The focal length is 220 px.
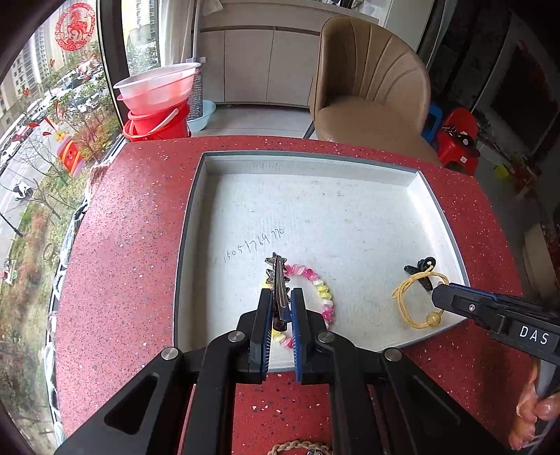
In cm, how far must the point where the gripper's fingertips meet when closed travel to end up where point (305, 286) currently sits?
5.9

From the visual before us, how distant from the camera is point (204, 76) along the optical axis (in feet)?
3.378

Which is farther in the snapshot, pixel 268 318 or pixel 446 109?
pixel 446 109

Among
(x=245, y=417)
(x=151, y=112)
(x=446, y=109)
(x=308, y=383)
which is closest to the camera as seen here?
(x=308, y=383)

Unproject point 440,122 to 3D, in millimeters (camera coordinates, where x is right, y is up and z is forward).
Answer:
(1221, 902, 1146)

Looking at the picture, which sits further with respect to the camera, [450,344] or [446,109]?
[446,109]

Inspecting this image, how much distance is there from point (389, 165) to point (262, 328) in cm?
25.9

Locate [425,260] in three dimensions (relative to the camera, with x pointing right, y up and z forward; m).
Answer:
(0.154, -0.023, 0.196)

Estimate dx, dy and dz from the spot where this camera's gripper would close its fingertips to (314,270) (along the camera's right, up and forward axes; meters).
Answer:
(0.029, 0.006, 0.064)

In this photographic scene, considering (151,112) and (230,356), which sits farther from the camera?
(151,112)

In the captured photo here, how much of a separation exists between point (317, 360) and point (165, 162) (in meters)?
0.291

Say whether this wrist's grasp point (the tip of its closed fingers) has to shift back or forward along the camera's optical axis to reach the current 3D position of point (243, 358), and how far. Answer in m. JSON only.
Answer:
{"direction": "back", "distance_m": 0.060}

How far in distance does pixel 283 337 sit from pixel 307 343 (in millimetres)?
91

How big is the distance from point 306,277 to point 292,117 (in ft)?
4.703

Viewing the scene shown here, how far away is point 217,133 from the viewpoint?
3.759 ft

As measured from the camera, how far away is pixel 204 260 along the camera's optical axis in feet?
0.612

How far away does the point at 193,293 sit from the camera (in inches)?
6.53

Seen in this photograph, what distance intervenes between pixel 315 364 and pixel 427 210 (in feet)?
0.874

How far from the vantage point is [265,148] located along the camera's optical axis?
0.931ft

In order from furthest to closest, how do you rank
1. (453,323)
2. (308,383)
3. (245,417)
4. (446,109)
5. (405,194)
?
(446,109), (405,194), (453,323), (245,417), (308,383)

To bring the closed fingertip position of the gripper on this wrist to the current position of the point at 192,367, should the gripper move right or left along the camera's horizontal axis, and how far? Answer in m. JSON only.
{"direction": "left", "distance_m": 0.032}

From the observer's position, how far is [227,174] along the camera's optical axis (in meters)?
0.241

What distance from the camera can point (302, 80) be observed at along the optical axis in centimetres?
112.3

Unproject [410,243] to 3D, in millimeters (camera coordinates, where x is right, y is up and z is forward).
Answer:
(153, -5, 226)

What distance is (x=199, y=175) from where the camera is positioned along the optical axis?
19.7 centimetres

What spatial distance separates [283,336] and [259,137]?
0.883ft

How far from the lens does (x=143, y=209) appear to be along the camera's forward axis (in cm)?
20.9
